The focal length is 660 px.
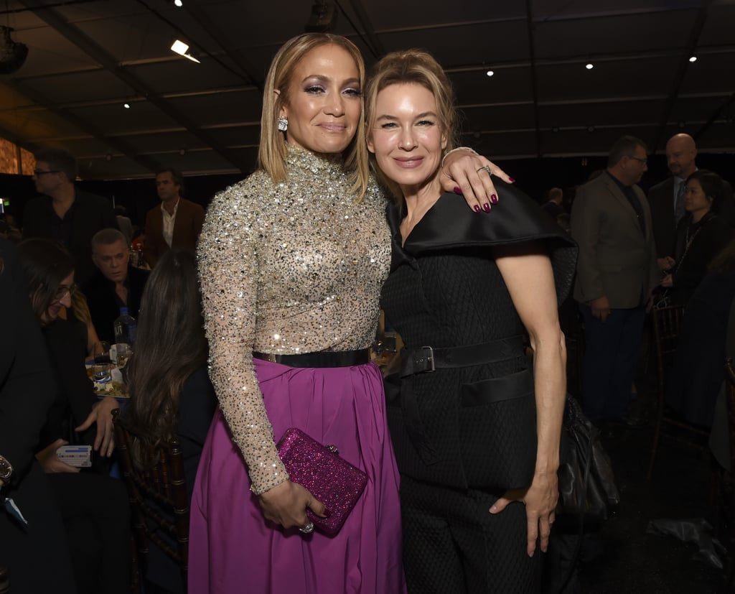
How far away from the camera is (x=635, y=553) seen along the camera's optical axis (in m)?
2.88

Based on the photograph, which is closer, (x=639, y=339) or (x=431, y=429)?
(x=431, y=429)

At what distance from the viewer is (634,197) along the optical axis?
4.37 meters

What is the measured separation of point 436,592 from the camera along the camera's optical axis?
149 cm

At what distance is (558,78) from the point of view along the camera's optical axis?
35.8ft

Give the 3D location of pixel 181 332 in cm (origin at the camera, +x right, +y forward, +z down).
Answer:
(-60, 215, 11)

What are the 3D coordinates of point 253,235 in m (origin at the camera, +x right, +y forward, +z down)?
(-0.25, 1.44, -0.13)

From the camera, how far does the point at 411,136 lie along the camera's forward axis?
4.69ft

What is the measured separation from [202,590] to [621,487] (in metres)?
2.60

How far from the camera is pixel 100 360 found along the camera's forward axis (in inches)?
125

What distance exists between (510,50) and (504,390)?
386 inches

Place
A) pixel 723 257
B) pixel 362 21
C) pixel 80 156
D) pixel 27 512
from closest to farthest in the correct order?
pixel 27 512 → pixel 723 257 → pixel 362 21 → pixel 80 156

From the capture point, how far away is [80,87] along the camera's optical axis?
12203mm

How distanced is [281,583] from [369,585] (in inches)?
7.6

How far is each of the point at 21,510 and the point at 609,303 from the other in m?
3.69

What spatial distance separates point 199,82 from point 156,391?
10628 millimetres

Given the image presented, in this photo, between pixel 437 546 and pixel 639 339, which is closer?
pixel 437 546

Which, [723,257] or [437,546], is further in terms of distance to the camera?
[723,257]

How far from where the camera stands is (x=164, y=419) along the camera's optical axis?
2037mm

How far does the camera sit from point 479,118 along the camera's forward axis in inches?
494

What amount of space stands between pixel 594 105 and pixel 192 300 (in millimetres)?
11178

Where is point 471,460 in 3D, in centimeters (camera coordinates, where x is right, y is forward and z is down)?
(22, 138, 34)

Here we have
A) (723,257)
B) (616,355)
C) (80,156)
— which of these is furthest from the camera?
(80,156)
